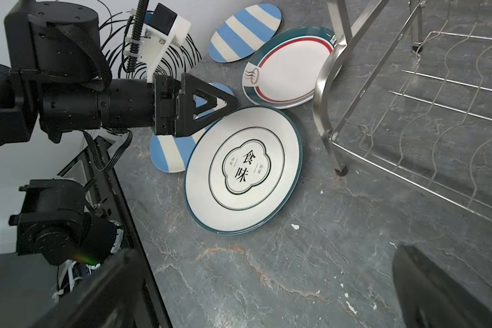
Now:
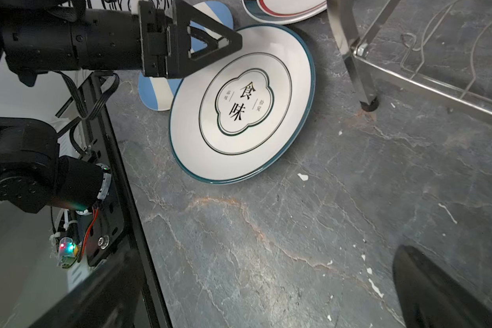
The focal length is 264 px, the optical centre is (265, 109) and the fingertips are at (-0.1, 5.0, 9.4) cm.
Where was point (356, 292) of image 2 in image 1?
[338, 313]
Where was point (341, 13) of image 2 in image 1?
[320, 112]
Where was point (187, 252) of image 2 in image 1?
[198, 296]
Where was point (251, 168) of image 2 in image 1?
[255, 221]
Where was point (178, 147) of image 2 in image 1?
[192, 203]
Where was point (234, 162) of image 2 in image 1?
[240, 216]
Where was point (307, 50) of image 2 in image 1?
[295, 128]
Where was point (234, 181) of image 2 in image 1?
[241, 232]
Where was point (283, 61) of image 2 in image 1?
[277, 135]
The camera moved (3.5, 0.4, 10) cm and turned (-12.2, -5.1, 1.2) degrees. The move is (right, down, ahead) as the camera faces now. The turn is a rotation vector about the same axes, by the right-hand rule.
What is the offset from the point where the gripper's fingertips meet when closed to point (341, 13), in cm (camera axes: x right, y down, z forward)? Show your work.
In image 1: (320, 112)
Lens distortion: small, but non-square pixels can throw off triangulation
Depth ≈ 16.8 cm
Right of the camera ≈ 4.8 cm
Down from the camera ≈ -5.8 cm
From the fingertips = (right, down, depth) - fingertips = (4.8, -5.8, 16.8) - (-0.1, 5.0, 9.4) = (4.9, -10.8, 7.4) cm
Would the fingertips close on that exact spot? no
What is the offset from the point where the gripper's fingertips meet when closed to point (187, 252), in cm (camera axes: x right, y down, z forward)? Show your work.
In image 1: (198, 296)
Lens distortion: small
Corrected for the turn = (198, 296) rotated by (12.2, 5.1, -1.2) degrees = (231, 220)
Shift in x = 231 - 187 = 44 px
Pixels from centre = 231 - 265 = -34 px
Depth = (focal length * move right - pixels from centre * move ahead) / shift = (264 * 3.5 - (-34) * 10) / 44 = (924 - (-340)) / 44 = 1264 / 44 = 28.7 cm
Right of the camera ≈ -8.5 cm
Down from the camera ≈ 14.6 cm
From the fingertips = (right, down, depth) - fingertips = (-8.5, 14.6, 28.7) - (-0.1, 5.0, 9.4) = (-8.4, 9.6, 19.3) cm
Would the fingertips close on that exact spot? no
